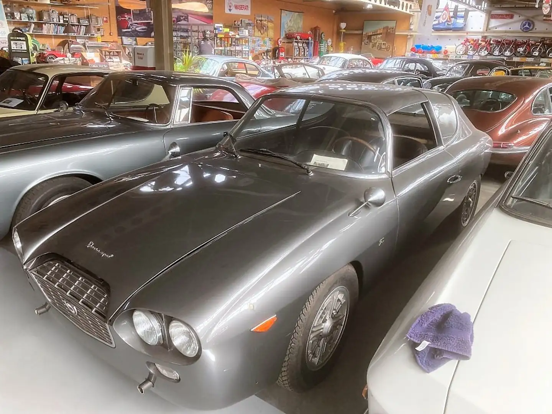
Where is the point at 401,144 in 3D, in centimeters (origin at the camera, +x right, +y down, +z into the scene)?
(90, -45, 295)

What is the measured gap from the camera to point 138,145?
134 inches

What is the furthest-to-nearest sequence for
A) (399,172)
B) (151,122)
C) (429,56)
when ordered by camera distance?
(429,56)
(151,122)
(399,172)

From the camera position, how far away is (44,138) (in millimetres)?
3182

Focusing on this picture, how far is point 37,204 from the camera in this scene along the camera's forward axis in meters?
2.93

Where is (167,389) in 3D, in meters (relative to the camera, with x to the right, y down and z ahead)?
(-0.41, 0.69, 1.55)

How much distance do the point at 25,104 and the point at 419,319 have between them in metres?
4.83

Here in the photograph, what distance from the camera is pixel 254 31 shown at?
13.1m

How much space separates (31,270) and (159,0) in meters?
5.57

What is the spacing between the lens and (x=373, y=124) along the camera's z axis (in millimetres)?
2455

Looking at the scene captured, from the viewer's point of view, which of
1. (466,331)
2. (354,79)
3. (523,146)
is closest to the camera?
(466,331)

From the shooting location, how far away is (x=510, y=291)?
1.44 meters

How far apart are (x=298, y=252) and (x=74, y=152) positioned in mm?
2202

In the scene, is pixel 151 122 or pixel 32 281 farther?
pixel 151 122

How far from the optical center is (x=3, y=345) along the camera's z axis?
2.25 meters

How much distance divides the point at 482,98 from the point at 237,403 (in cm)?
534

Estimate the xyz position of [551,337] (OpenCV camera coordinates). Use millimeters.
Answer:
(848, 403, 1265)

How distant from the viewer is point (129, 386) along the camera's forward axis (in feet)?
6.53

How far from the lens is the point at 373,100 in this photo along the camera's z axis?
2.57m

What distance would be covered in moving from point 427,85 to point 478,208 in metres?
3.82

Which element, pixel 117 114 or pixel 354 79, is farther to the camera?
pixel 354 79

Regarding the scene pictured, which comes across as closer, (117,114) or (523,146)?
(117,114)

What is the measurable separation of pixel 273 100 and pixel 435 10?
16.7 m
